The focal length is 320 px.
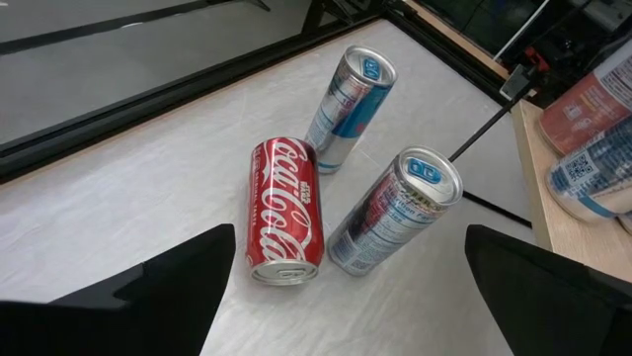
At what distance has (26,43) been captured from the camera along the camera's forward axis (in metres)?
1.336

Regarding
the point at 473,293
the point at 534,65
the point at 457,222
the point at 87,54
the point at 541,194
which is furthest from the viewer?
the point at 87,54

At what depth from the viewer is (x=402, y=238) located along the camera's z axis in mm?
249

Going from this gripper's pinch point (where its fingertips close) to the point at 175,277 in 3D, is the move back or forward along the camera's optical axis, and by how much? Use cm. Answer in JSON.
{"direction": "back", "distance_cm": 3.8}

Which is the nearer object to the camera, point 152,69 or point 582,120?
point 582,120

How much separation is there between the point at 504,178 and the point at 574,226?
0.932 ft

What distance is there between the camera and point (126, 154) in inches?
11.83

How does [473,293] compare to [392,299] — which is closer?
[392,299]

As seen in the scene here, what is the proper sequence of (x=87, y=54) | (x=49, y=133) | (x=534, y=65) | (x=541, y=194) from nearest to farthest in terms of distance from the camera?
(x=541, y=194)
(x=49, y=133)
(x=534, y=65)
(x=87, y=54)

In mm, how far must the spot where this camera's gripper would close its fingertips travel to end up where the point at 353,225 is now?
165

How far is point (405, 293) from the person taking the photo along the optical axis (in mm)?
319

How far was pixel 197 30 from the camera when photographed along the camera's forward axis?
1.745m

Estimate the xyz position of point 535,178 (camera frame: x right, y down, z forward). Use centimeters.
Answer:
(16.8, -0.2, 24.5)

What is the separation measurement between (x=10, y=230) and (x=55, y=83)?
1403 millimetres

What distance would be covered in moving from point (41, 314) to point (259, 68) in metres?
0.426

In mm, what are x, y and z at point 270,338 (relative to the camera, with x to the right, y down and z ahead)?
(-39, 126, 255)

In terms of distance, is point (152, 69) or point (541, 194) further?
point (152, 69)

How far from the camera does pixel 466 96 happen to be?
1.941 ft

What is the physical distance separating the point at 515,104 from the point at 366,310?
24.9 cm

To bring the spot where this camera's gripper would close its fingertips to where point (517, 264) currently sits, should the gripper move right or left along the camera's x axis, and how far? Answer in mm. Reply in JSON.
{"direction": "right", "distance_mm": 41}

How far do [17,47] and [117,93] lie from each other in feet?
1.397

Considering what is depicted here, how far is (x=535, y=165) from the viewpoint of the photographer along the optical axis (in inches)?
9.93

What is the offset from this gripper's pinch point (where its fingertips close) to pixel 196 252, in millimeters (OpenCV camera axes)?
(-42, -1, -28)

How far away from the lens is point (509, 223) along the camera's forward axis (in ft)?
1.417

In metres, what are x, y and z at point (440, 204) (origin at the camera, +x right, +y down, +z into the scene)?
(0.082, 0.015, 0.213)

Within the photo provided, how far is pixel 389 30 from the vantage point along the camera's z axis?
63.7 cm

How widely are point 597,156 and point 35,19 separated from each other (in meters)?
2.023
